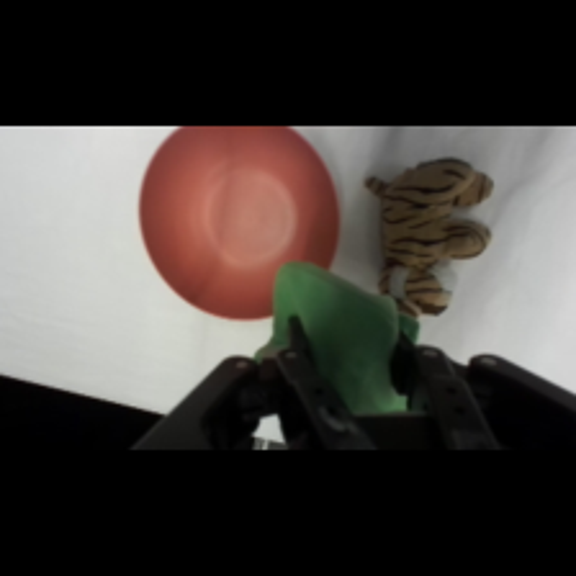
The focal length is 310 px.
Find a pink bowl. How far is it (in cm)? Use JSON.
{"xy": [237, 219], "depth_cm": 32.0}
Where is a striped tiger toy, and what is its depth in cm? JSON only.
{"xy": [430, 232], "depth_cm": 24.8}
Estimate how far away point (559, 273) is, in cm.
29.8
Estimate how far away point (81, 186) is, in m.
0.336
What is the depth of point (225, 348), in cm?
36.8
